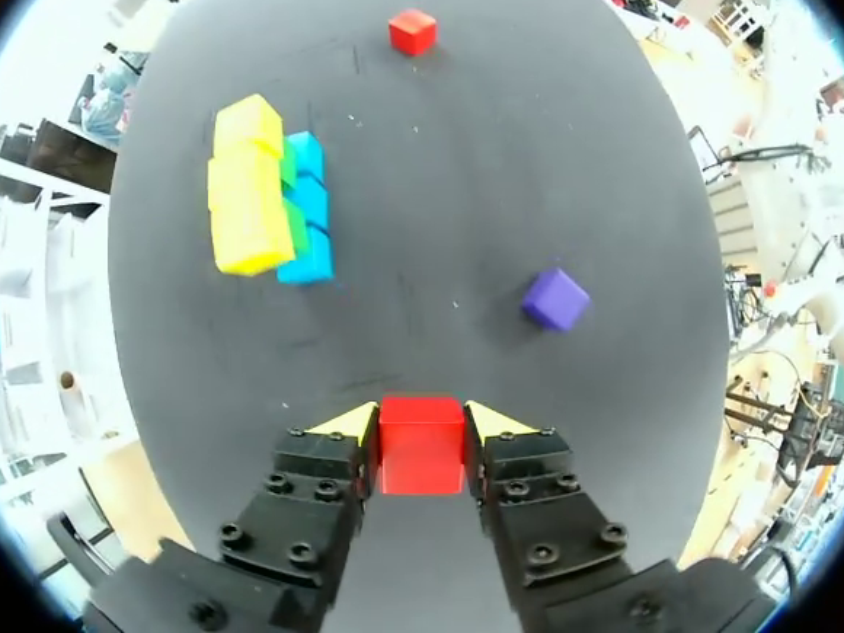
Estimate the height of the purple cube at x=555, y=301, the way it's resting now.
Around 3.0 centimeters.
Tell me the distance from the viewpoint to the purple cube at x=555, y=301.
Around 17.8 centimeters.
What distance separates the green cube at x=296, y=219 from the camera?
Around 16.9 centimeters.
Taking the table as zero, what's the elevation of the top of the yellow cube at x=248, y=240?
Around 9.0 centimeters.
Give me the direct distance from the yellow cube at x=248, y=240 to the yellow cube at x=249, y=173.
Around 3.4 centimeters.
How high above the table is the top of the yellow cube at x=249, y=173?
Around 9.0 centimeters.
